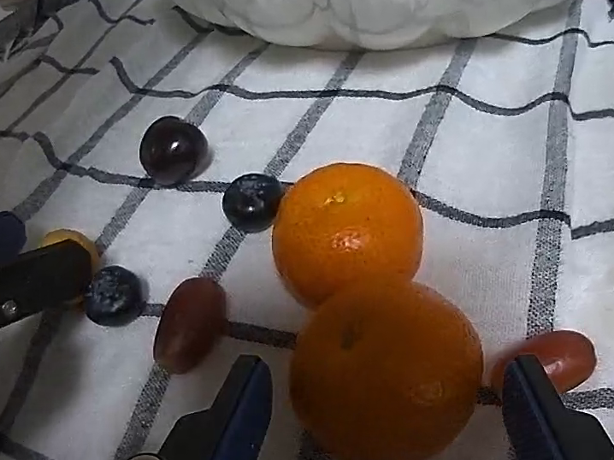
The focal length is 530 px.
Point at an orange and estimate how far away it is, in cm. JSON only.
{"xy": [386, 369], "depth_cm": 10.9}
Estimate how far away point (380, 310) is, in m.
0.117
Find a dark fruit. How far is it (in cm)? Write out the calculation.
Pixel: (252, 196)
Opposite edges: (241, 229), (260, 174)
Apparent span = sqrt((260 - 241)^2 + (229 - 174)^2) = 58 px
Actual span: about 2.1 cm
Depth = focal length * actual span / apparent span = 530 * 2.1 / 58 = 19.2 cm
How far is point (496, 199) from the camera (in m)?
0.184
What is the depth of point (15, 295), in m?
0.120
